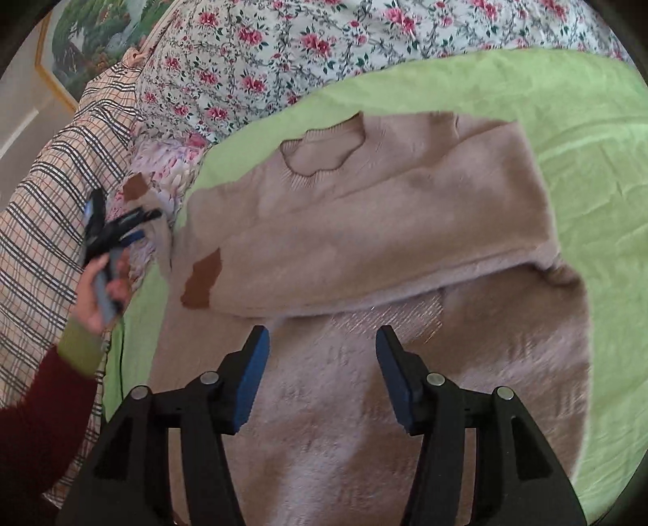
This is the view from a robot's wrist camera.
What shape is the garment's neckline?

The neckline is round.

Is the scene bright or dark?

The scene is brightly lit.

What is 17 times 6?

17 times 6 is 102.

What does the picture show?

A partly folded beige sweater lies on a green sheet, with black gripper jaws in front and a hand holding a dark device at the left.

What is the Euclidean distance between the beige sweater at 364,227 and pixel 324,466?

They're about 7.6 inches apart.

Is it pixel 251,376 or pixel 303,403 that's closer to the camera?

Pixel 251,376 is closer.

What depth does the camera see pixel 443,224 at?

Roughly 6.6 inches.

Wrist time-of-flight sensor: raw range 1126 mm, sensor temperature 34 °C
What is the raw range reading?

1126 mm

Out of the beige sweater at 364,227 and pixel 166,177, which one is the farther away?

Pixel 166,177 is deeper.

